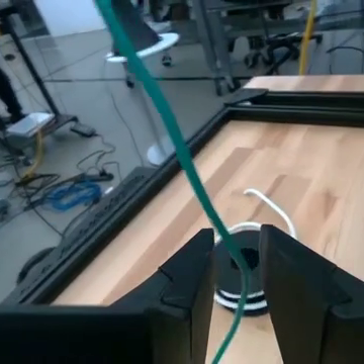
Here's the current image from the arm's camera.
farther one between the point at 202,257 and the point at 212,170: the point at 212,170
viewer distance to the point at 326,110: 45.9 cm
camera-nearest of the point at 120,95 and the point at 336,290: the point at 336,290
extra camera distance the point at 198,78 compared to the point at 155,220: 263.2 cm
the point at 212,170 / the point at 155,220 distance: 10.9 cm
